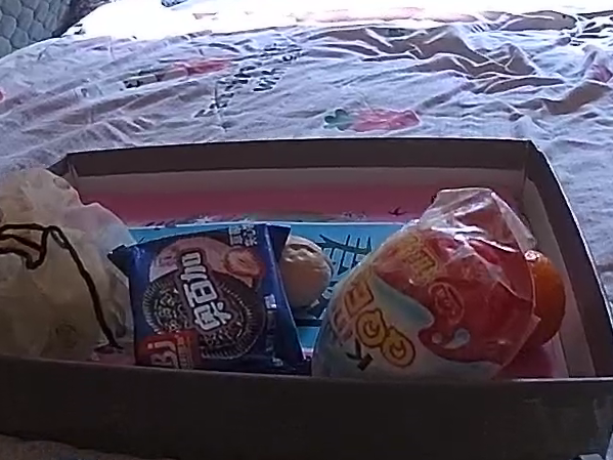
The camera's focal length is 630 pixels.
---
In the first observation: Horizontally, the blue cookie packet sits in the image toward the left.
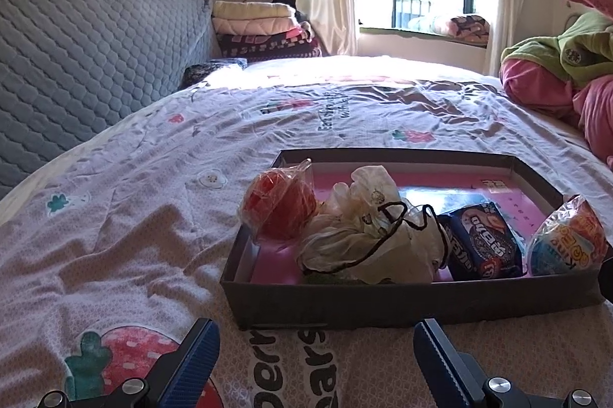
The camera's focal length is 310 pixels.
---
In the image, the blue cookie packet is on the right.
